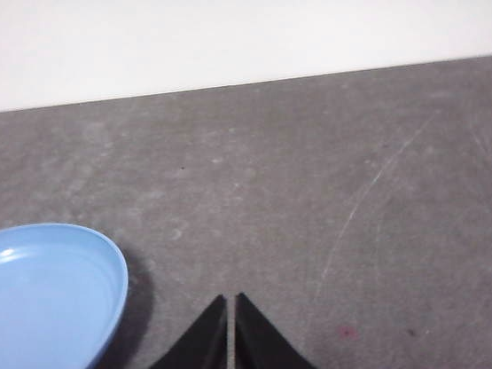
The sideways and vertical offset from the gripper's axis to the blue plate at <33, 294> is 0.150 meters to the left and 0.098 meters down.
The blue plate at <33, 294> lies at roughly 0.307 meters from the camera.
